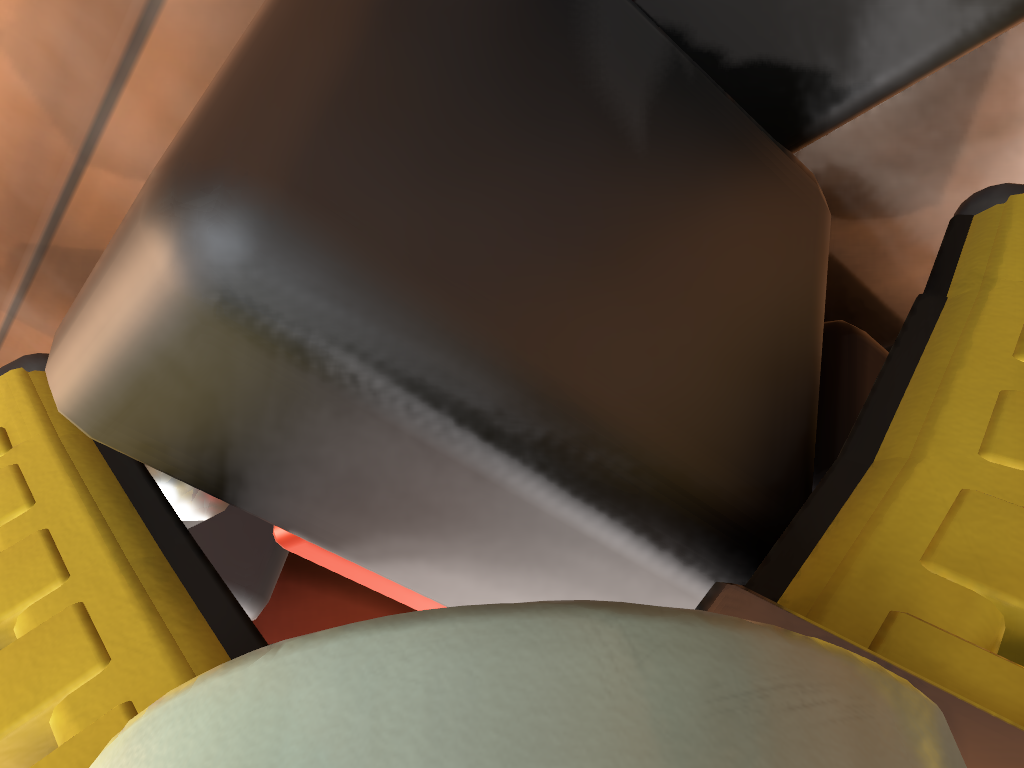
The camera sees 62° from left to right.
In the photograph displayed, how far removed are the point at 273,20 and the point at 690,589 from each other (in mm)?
61

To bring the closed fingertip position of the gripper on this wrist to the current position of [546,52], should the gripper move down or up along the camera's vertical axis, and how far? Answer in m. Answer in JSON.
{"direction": "up", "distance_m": 0.028}

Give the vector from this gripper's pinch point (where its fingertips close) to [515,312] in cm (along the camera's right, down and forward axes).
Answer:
(0.0, -0.3, -5.2)

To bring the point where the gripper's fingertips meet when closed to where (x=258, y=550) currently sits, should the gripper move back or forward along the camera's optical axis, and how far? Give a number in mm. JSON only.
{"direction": "forward", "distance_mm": 83}

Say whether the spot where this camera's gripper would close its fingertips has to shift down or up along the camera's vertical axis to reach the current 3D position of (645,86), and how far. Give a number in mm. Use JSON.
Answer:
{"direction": "up", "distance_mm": 27}

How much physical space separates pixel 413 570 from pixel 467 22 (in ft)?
0.19

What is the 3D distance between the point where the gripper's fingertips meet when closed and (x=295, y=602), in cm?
17.4

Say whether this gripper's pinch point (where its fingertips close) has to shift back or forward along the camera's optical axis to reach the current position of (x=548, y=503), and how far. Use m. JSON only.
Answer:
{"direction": "back", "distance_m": 0.047}

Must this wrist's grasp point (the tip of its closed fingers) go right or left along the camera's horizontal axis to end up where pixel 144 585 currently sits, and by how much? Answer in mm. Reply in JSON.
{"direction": "left", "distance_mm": 34}

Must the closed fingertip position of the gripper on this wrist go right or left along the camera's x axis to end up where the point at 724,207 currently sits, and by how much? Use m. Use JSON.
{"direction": "right", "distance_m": 0.022}

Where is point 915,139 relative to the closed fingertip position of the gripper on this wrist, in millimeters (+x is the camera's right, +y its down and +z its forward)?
(60, -33, 7)

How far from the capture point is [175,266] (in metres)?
0.06

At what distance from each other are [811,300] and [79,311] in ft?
0.24

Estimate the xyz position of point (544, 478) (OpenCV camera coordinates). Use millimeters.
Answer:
(3, 8, 69)

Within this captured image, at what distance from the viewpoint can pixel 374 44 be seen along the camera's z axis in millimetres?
65

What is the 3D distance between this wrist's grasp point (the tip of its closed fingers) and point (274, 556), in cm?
11.2

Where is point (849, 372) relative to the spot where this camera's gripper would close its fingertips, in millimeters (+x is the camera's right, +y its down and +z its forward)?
(50, 1, 8)

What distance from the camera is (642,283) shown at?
77 millimetres

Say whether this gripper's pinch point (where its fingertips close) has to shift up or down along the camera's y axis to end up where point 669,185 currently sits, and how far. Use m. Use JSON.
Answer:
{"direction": "up", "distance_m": 0.017}

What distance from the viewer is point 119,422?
0.08m
